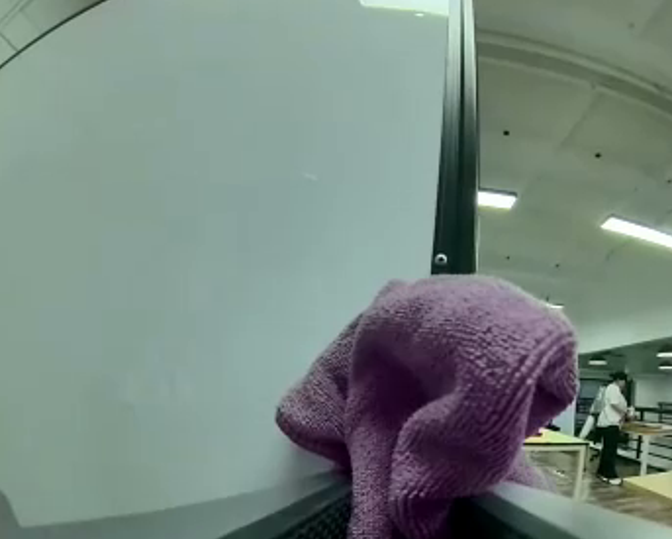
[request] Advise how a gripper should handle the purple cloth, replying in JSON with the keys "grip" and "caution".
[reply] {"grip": "pinch a thick fold of the fabric firmly", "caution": "keep loose folds from snagging on the frame edge"}
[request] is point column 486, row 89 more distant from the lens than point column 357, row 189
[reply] Yes.
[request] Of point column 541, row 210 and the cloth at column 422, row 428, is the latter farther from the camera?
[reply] No.
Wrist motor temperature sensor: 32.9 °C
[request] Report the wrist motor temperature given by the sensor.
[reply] 32.9 °C
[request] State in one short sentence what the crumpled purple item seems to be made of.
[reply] It seems to be made of a soft, textured towelling or microfibre fabric.
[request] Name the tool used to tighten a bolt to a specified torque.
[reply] A torque wrench
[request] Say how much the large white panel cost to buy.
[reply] Can't tell from the photo
